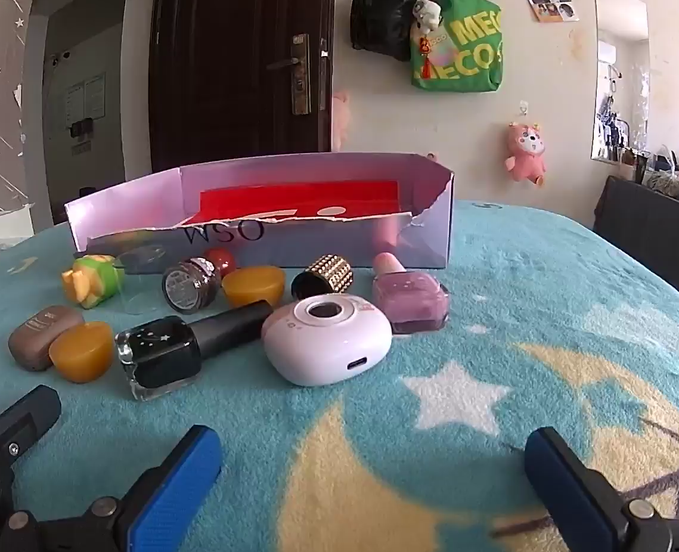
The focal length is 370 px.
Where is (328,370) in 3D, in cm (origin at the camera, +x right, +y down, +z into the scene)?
(-0.4, 3.4, 12.8)

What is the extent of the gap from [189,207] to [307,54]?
2.391ft

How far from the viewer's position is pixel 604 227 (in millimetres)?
1184

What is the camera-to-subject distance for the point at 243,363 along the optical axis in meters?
0.151

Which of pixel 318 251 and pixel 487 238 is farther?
pixel 487 238

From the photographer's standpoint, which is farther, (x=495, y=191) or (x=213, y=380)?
(x=495, y=191)

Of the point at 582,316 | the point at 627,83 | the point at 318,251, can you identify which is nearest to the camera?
the point at 582,316

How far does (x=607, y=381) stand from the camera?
0.122m

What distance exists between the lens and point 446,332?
0.169 meters

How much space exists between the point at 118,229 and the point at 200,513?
1.058 feet

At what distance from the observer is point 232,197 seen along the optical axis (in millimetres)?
441

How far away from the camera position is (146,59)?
1.202 metres

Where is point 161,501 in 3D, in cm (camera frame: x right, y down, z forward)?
(-4.3, 5.0, 6.5)

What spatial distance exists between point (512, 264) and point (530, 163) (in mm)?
1133

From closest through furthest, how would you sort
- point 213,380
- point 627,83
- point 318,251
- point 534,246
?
point 213,380, point 318,251, point 534,246, point 627,83

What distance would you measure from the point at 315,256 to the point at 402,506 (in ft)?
0.597

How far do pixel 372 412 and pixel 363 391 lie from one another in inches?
0.44

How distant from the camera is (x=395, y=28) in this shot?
984 millimetres

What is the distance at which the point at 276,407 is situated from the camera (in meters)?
0.125

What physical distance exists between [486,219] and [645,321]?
9.56 inches

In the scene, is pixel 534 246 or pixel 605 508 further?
pixel 534 246

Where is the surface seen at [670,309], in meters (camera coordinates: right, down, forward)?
(0.235, 0.014, 0.181)

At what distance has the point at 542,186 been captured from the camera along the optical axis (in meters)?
1.251
